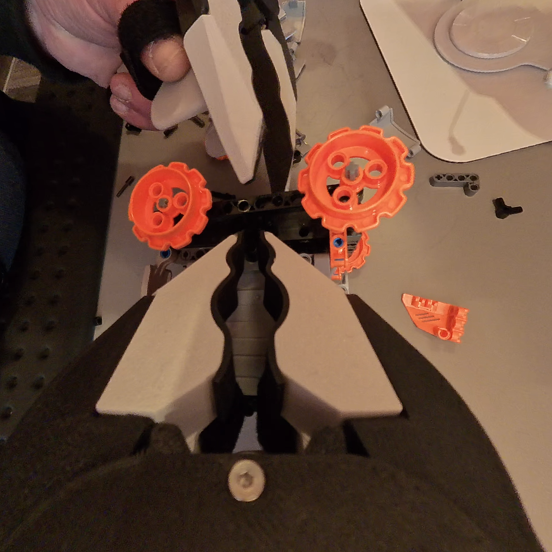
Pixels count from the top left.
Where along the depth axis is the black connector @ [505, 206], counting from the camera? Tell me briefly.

The black connector @ [505, 206] sits about 240 millimetres away.

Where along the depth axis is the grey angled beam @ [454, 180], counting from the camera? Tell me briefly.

The grey angled beam @ [454, 180] sits about 250 millimetres away.

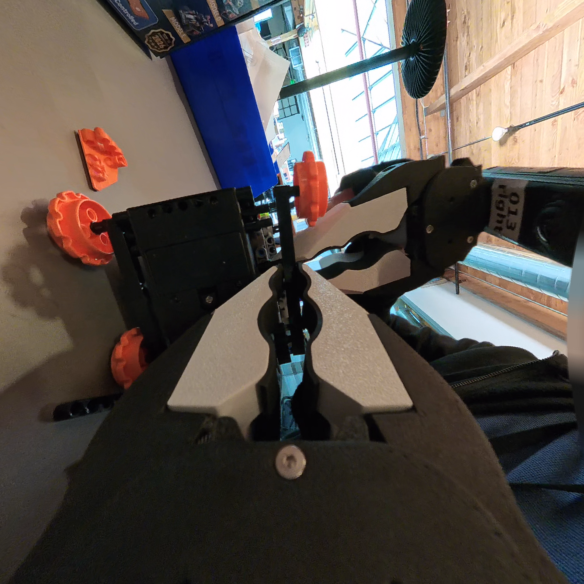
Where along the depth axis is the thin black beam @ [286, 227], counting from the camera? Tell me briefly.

The thin black beam @ [286, 227] sits about 135 millimetres away.

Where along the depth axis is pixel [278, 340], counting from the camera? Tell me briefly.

Pixel [278, 340] sits about 150 millimetres away.

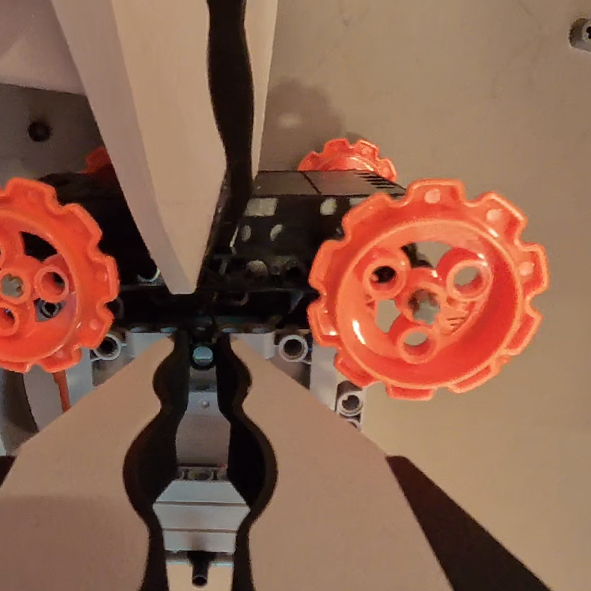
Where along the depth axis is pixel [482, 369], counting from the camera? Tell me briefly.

Pixel [482, 369] sits about 118 millimetres away.

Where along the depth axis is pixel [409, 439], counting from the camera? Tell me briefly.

Pixel [409, 439] sits about 270 millimetres away.

